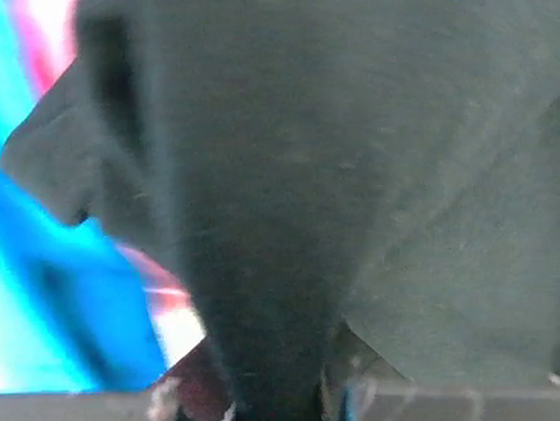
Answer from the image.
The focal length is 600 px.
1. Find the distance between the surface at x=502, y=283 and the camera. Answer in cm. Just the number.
20.6
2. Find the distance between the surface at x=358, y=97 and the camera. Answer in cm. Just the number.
11.3
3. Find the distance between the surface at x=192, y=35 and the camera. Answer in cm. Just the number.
10.7
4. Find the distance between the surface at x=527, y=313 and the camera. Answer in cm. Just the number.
21.3
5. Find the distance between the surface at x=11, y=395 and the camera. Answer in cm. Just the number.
3.4
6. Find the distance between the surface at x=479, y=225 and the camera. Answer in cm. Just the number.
19.1
